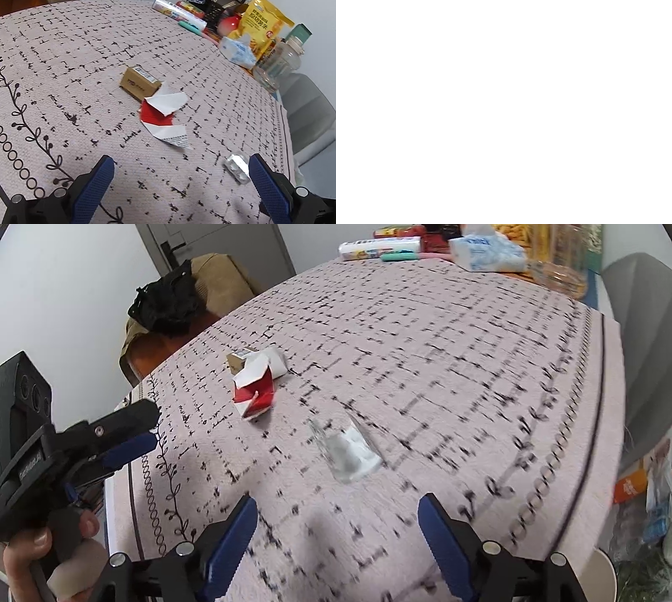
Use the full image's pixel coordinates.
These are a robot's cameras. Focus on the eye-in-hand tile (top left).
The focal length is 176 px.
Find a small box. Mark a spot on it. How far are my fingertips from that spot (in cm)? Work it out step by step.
Where the fingertips would meet: at (180, 153), depth ~ 13.1 cm
Small box: at (139, 81), depth ~ 21.5 cm
Forward = object depth - fingertip depth = 21.5 - 13.1 = 8.4 cm
Right of the fingertips ~ -5.1 cm
Down from the fingertips ~ -6.7 cm
Distance = sqrt(forward**2 + right**2 + down**2) = sqrt(8.4**2 + (-5.1)**2 + (-6.7)**2) = 11.9 cm
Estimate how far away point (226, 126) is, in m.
0.294
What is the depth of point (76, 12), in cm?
29.4
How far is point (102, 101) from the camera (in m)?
0.195
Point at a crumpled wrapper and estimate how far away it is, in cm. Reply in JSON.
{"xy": [236, 168], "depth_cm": 22.4}
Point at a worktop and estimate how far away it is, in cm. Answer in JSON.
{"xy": [37, 85], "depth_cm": 15.5}
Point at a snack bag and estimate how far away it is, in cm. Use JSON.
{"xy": [262, 26], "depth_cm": 64.0}
